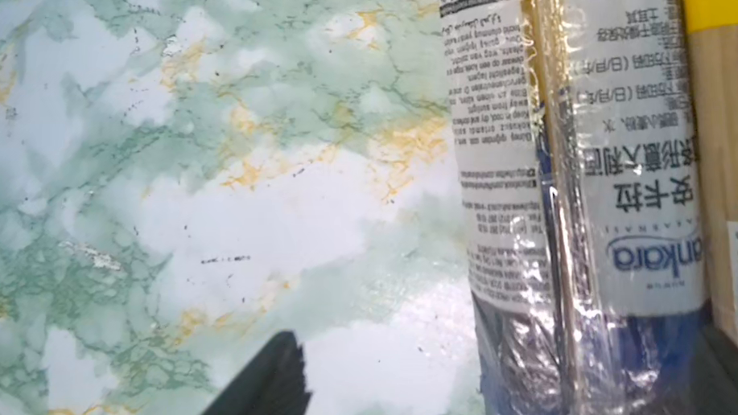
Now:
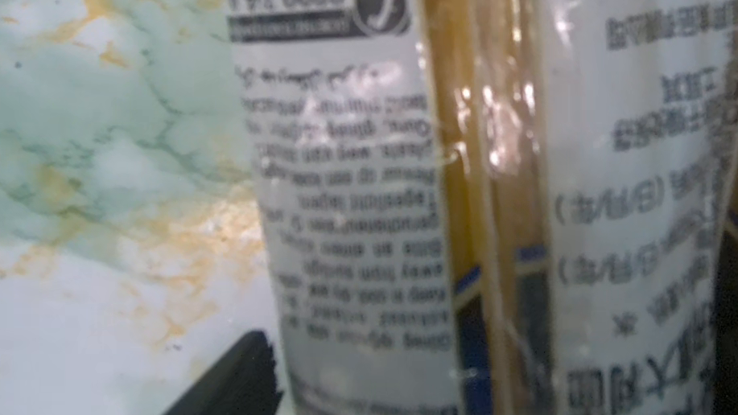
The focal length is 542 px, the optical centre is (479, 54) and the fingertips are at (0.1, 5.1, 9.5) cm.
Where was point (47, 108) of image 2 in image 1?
[340, 72]
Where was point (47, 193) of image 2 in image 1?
[337, 116]
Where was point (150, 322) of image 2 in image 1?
[380, 187]
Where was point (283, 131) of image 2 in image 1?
[462, 49]
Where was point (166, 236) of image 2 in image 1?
[391, 138]
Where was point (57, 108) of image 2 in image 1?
[345, 73]
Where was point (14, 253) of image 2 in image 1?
[318, 149]
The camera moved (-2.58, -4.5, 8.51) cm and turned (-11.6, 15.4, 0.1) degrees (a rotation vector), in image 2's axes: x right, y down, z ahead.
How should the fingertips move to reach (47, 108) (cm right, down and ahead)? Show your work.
Match in image 1: (340, 72)
Lens distortion: small
With the camera's turn undone = (340, 72) rotated by (11.6, -15.4, -0.1) degrees = (165, -43)
Shift in y = -43 - 108 = -151 px
Pixels from centre = -43 - 54 = -97 px
Depth = (focal length × move down - pixels from centre × move ahead) / shift = (542 × (-4.5) - (-97) × 8.51) / (-151) = (-2439 - (-825.47)) / (-151) = -1613.53 / (-151) = 10.7 cm
Right of the camera = (x - centre x) × depth / focal length = (47 - 479) × 10.7 / 542 = -8.5 cm
Down from the camera = (y - centre y) × depth / focal length = (108 - 54) × 10.7 / 542 = 1.1 cm
From the fingertips = (right, down, depth) - fingertips = (-8.5, 1.1, 10.7) - (0.1, 5.1, 9.5) = (-8.6, -4.0, 1.2) cm
Is that point where the fingertips would close? no
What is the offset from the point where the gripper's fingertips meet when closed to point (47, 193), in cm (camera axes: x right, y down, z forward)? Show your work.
Match in image 1: (337, 116)
Lens distortion: small
With the camera's turn undone = (337, 116) rotated by (11.6, -15.4, -0.1) degrees = (165, 6)
Shift in y = 6 - 193 = -187 px
Pixels from centre = 6 - 54 = -48 px
Depth = (focal length × move down - pixels from centre × move ahead) / shift = (542 × (-4.5) - (-48) × 8.51) / (-187) = (-2439 - (-408.48)) / (-187) = -2030.52 / (-187) = 10.9 cm
Right of the camera ≈ -8.8 cm
Down from the camera ≈ 2.6 cm
From the fingertips = (right, down, depth) - fingertips = (-8.8, 2.6, 10.9) - (0.1, 5.1, 9.5) = (-8.9, -2.5, 1.4) cm
Is that point where the fingertips would close? no
